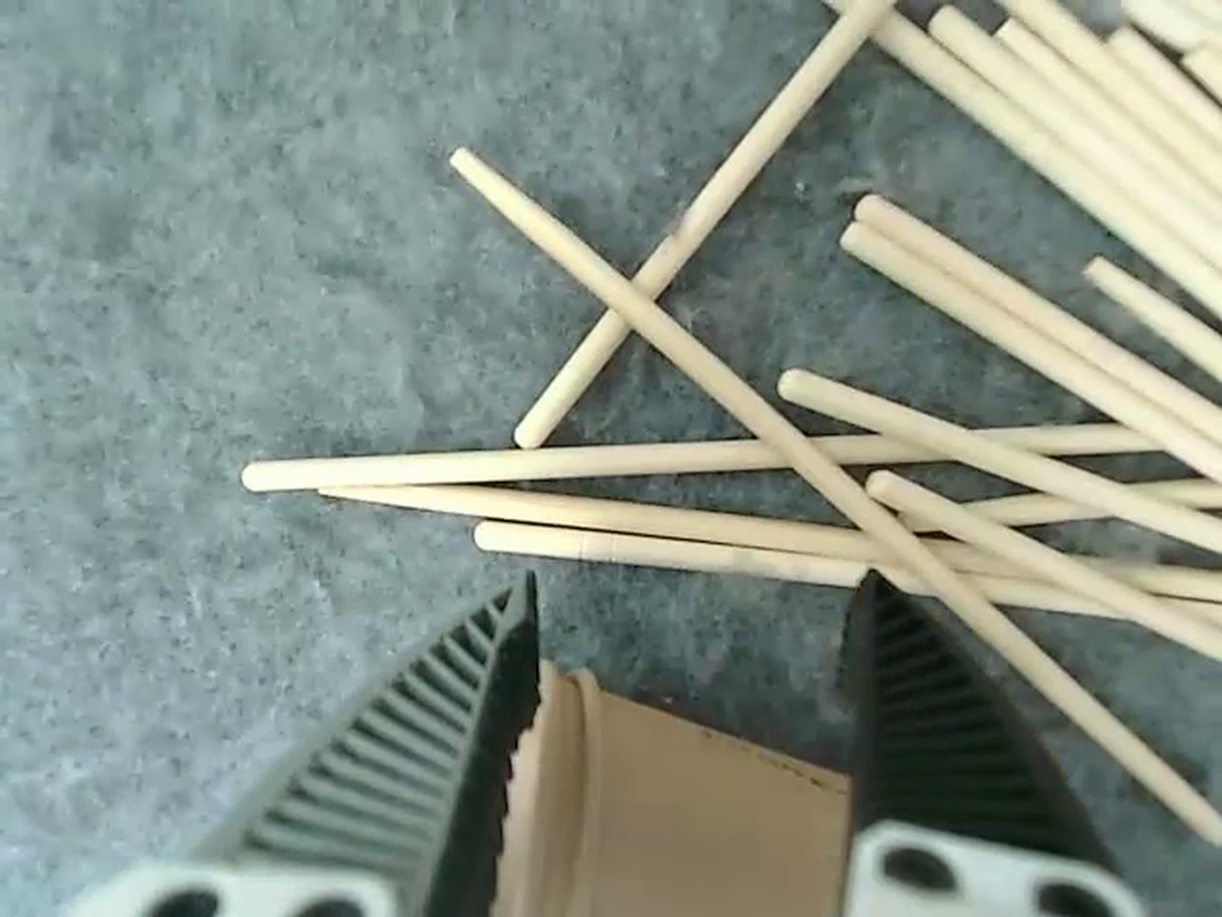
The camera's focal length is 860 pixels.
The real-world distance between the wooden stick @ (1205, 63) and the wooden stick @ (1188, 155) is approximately 16 millimeters.
